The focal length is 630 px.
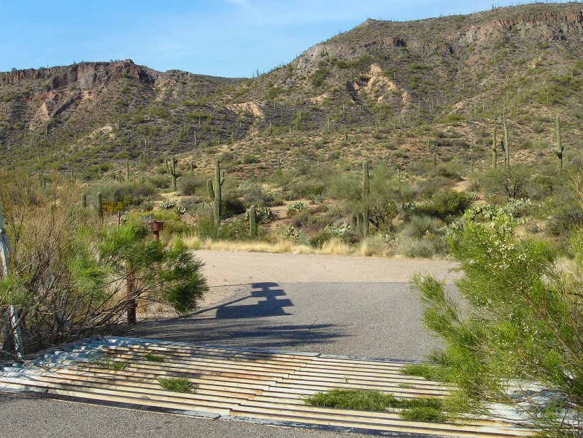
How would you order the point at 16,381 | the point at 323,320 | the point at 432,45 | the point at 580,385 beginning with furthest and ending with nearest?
the point at 432,45 → the point at 323,320 → the point at 16,381 → the point at 580,385

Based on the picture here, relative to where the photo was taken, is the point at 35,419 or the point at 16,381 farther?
the point at 16,381

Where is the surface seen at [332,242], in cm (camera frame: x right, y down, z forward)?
(151, 86, 2350)

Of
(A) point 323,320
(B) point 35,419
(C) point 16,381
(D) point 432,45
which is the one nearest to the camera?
(B) point 35,419

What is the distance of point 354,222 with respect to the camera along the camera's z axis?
26977 mm

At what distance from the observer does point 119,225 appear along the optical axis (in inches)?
379

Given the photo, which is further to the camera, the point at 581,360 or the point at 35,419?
the point at 35,419

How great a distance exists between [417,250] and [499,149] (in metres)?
25.0

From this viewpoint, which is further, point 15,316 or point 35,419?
point 15,316

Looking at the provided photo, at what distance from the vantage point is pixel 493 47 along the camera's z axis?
62.0 m

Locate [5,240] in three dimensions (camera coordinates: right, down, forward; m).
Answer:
(-3.13, 0.23, 7.00)

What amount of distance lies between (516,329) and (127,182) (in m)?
38.6

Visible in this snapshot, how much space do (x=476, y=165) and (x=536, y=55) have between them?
22696 millimetres

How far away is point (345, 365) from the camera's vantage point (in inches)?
278

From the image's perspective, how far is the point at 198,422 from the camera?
515cm

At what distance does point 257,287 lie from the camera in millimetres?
14514

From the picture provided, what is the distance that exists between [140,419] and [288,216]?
87.2 ft

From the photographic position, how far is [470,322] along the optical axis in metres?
4.96

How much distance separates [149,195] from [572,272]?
36.1 meters

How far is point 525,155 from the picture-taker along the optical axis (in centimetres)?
4072

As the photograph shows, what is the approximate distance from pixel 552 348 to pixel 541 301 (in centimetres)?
35

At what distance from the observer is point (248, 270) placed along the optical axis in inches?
677

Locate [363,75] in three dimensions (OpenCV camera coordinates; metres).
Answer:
(7.33, -14.66, 64.82)
